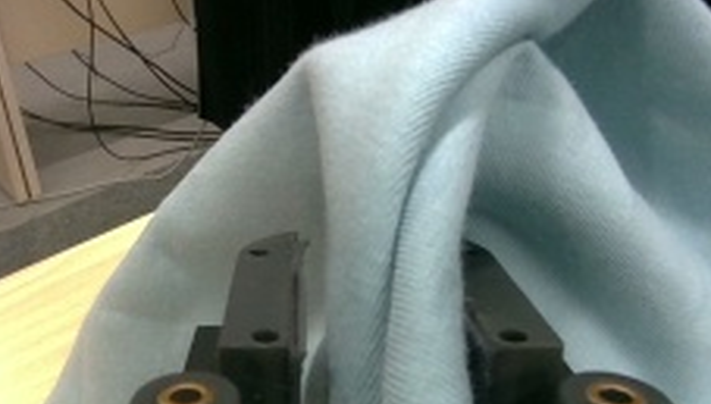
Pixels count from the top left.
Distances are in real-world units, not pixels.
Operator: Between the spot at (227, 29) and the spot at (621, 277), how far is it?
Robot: Best guess: 52.1 inches.
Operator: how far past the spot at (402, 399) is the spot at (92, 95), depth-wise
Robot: About 76.3 inches further away.
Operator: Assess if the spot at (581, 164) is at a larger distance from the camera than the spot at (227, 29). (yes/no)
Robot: no
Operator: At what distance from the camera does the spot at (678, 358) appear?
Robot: That's 4.3 inches.
